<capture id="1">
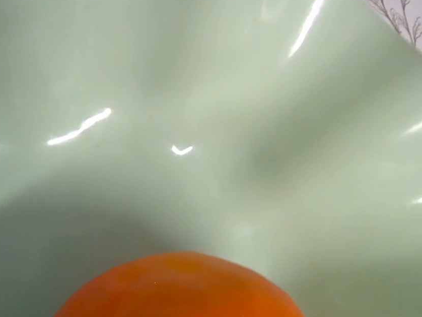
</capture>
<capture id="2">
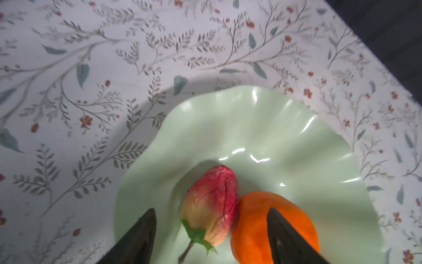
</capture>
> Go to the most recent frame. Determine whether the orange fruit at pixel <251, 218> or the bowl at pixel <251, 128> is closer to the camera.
orange fruit
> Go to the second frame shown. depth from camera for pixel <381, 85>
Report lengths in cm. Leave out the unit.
28.7
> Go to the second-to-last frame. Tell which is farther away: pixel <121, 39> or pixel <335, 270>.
pixel <335, 270>
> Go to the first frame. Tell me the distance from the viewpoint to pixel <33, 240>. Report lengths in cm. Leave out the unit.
11.3
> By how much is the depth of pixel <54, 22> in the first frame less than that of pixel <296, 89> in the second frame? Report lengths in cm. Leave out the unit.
14.8
